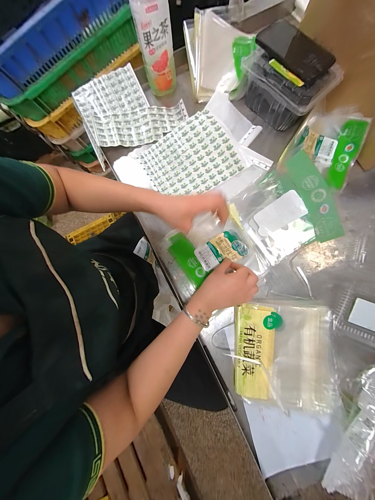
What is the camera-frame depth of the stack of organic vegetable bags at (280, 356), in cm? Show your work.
Edges: (286, 300), (286, 412)
Actual size across the view ≈ 24.5 cm
Size in pixels = 412 - 300 = 112 px
Focal length ≈ 160 px
Distance from the camera = focal length * actual size / size in pixels = 160 * 24.5 / 112 = 35.0 cm
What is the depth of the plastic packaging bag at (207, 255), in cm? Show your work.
Edges: (161, 253), (238, 212)
Actual size across the view ≈ 21.2 cm
Size in pixels = sqrt((238 - 161)^2 + (253 - 212)^2) = 87 px
Distance from the camera = focal length * actual size / size in pixels = 160 * 21.2 / 87 = 39.0 cm
